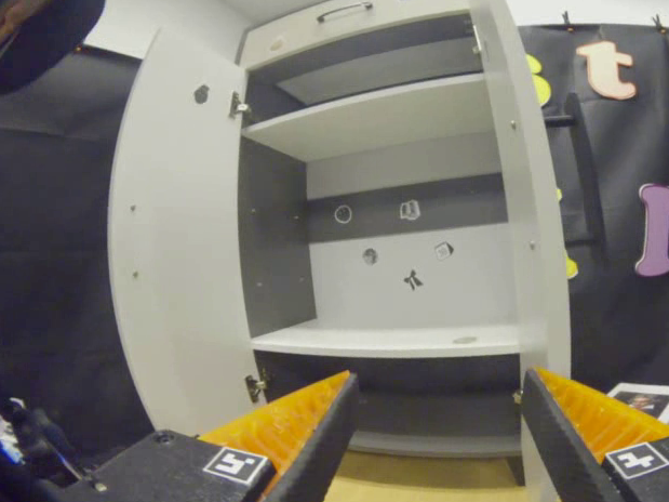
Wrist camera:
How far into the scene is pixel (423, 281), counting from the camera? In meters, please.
0.722 metres
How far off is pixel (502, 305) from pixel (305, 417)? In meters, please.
0.639 metres
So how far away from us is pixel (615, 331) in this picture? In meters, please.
0.713 metres
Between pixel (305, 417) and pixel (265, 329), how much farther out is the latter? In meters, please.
0.558 metres
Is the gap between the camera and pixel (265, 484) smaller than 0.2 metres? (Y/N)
Y
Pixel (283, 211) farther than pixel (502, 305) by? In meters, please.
0.125 metres
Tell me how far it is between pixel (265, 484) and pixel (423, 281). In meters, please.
0.684 metres
